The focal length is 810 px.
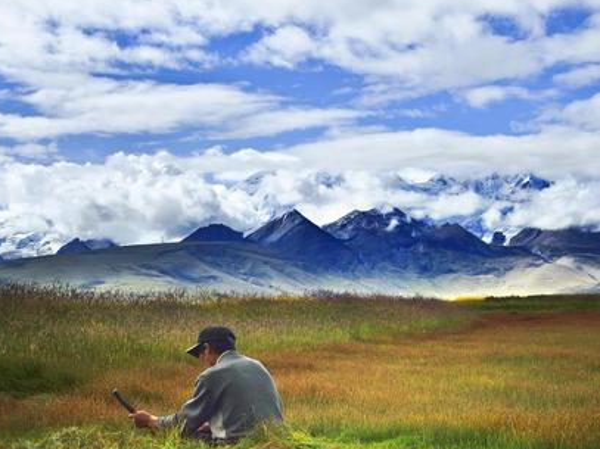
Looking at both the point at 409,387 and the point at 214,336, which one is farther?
the point at 409,387

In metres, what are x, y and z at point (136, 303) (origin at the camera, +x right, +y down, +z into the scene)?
(-6.42, 3.16, 32.40)

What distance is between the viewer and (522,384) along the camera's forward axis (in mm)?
17285

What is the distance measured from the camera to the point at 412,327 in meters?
39.5

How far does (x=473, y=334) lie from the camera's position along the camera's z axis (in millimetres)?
35998

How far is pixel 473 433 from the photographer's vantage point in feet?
37.3

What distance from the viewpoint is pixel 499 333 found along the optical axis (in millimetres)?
36400

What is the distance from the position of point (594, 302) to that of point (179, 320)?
192 ft

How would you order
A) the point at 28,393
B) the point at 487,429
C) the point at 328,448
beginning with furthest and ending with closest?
the point at 28,393 → the point at 487,429 → the point at 328,448

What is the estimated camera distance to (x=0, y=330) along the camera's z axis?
20878 mm

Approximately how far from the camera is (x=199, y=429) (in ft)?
32.0

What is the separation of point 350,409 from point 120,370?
7.47 m

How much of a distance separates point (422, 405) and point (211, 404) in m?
5.74

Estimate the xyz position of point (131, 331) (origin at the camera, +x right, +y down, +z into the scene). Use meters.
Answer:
(-4.90, 3.16, 24.04)

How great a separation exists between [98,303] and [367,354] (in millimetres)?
10158

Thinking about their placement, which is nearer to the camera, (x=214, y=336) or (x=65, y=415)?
(x=214, y=336)

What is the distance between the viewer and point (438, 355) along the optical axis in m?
24.9

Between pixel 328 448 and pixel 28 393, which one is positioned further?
pixel 28 393

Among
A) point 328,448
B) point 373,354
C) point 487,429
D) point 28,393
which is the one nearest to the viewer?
point 328,448

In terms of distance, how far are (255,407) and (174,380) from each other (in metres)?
8.67

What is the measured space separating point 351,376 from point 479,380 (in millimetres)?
2971

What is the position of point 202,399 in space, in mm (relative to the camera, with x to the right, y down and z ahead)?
(-1169, 2119, 9801)

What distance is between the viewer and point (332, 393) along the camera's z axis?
1556 cm
